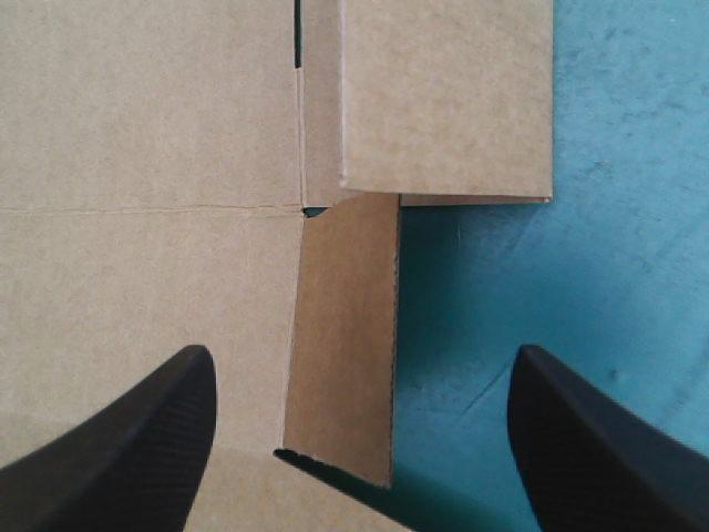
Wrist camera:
the box @ (168, 146) distance (gripper tips) - 18 cm
